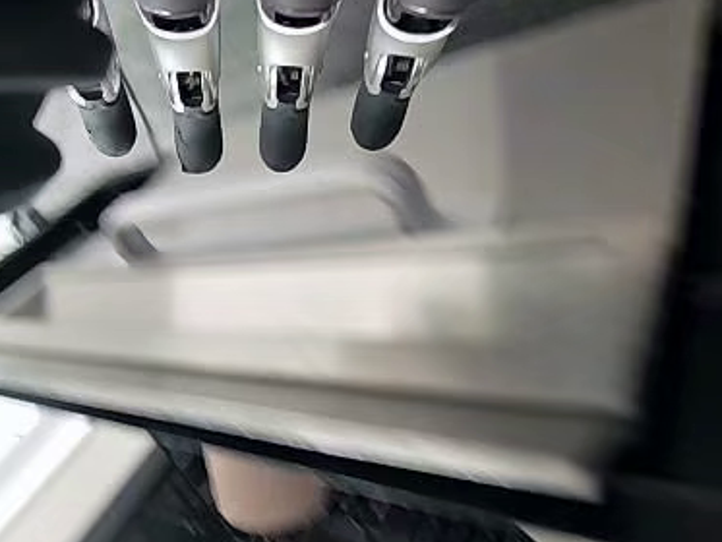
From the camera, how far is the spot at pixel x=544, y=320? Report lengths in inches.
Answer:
Around 7.2 inches.
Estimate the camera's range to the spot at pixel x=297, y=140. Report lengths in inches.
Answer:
Around 7.2 inches.
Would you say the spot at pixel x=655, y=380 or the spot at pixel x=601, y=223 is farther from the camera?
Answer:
The spot at pixel x=601, y=223.
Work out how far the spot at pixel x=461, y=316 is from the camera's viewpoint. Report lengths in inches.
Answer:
Around 7.6 inches.
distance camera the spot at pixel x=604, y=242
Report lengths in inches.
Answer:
Around 8.1 inches.
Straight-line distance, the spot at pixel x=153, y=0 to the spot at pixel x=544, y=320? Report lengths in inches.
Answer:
Around 5.1 inches.
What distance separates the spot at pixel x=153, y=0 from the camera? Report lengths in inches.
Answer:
Around 4.5 inches.
